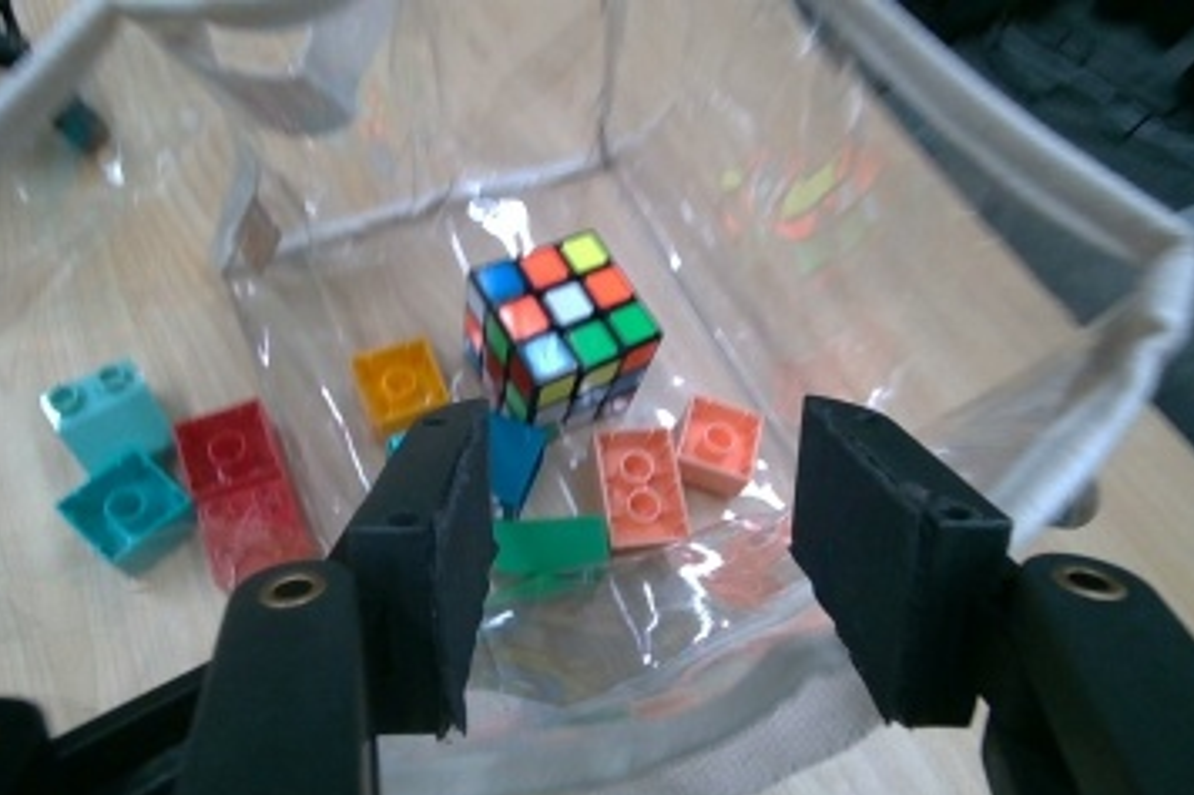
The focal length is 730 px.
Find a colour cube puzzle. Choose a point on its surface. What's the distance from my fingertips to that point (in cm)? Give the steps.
Where the fingertips would meet: at (643, 445), depth ≈ 11.2 cm
Colour cube puzzle: at (558, 323), depth ≈ 27.0 cm
Ahead = object depth − fingertip depth = 27.0 − 11.2 = 15.8 cm
Right of the fingertips ≈ -1.9 cm
Down from the fingertips ≈ -3.6 cm
Distance = √(ahead² + right² + down²) = √(15.8² + (-1.9)² + (-3.6)²) = 16.3 cm
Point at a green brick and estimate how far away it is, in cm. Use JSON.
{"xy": [545, 545], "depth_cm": 25.7}
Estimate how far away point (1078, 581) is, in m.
0.066
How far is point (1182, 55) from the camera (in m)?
1.623
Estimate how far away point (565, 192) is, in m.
0.375
